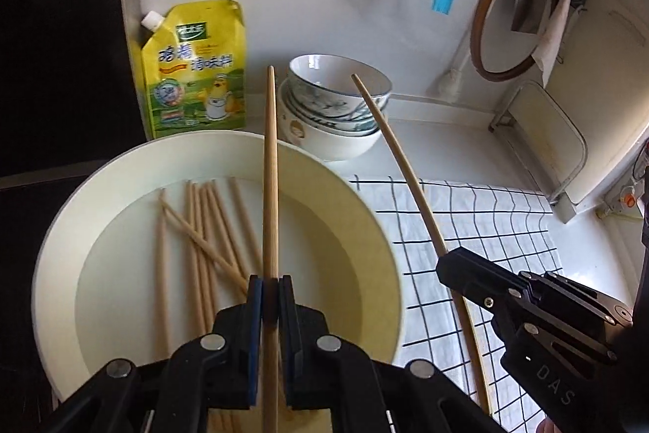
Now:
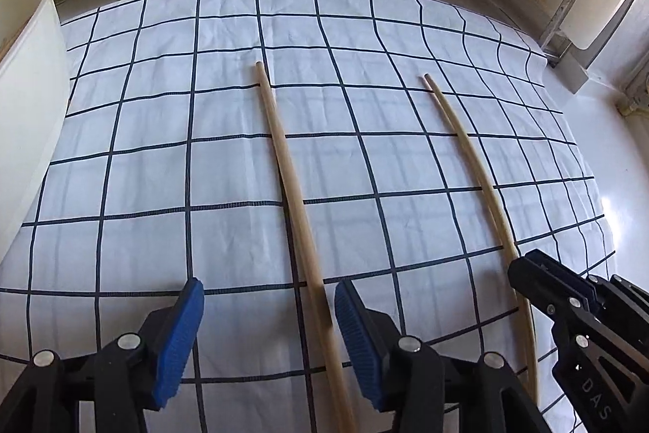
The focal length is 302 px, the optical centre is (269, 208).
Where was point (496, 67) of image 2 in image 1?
[524, 229]
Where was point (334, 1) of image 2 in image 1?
[458, 201]
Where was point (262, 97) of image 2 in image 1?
hidden
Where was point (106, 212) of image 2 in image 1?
hidden
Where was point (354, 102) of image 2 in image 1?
hidden
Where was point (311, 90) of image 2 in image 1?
hidden
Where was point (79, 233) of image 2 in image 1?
hidden
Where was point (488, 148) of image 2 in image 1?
hidden
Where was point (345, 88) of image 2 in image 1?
hidden
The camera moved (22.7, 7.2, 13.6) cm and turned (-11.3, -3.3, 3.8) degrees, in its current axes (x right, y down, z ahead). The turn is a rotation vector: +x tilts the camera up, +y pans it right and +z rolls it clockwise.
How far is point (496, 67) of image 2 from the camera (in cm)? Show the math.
Match in image 1: (524, 229)
Lens distortion: too large to triangulate
Depth by eye ≈ 20.9 cm
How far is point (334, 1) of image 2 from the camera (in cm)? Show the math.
Match in image 1: (458, 201)
Lens distortion: too large to triangulate
Depth by eye ≈ 20.0 cm
